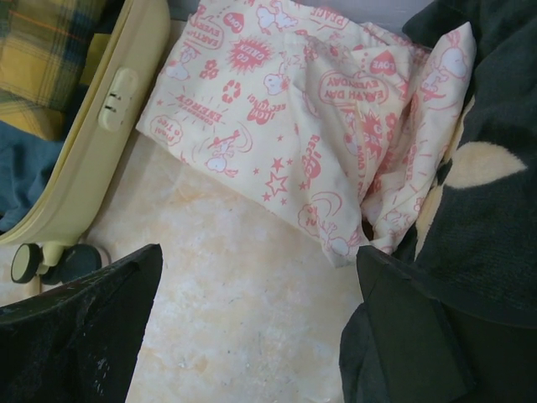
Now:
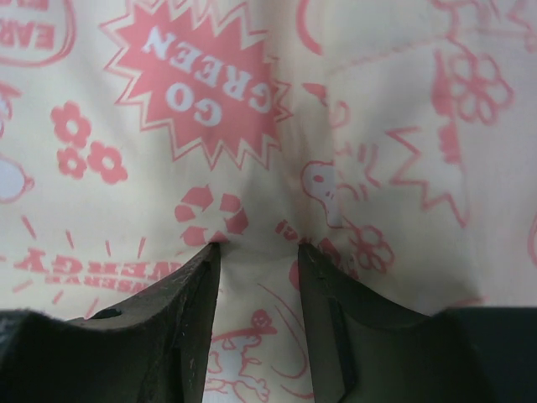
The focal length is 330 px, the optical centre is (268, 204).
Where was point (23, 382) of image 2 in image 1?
on the gripper
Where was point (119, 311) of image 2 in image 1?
on the gripper
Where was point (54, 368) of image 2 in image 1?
on the gripper
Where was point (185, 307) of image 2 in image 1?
on the gripper
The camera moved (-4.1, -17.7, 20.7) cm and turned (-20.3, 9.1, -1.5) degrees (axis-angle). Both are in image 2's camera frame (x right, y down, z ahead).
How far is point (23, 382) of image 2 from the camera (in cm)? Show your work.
Match in image 1: it moves with the camera, so can't triangulate
Depth by eye ≈ 3.2 cm
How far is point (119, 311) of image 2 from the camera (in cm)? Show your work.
Match in image 1: it moves with the camera, so can't triangulate
Depth by eye ≈ 7.4 cm
